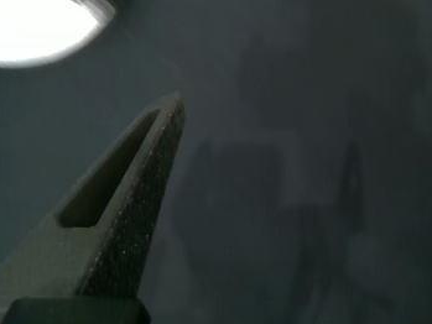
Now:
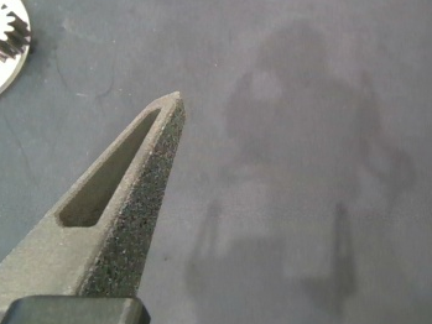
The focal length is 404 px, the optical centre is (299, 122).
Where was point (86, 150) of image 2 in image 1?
hidden
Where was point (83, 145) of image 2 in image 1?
hidden
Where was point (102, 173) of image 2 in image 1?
on the gripper
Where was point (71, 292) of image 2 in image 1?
on the gripper
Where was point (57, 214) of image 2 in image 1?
on the gripper
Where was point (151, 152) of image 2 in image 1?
on the gripper
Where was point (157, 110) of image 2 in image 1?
on the gripper
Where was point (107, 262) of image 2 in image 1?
on the gripper
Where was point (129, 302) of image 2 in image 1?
on the gripper
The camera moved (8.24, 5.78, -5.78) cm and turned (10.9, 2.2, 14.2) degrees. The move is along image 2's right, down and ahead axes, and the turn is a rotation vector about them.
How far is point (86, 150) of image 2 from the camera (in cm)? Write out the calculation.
Match in image 1: hidden, so can't triangulate
Depth by eye ≈ 31.5 cm
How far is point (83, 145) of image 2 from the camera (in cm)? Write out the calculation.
Match in image 1: hidden, so can't triangulate
Depth by eye ≈ 31.5 cm
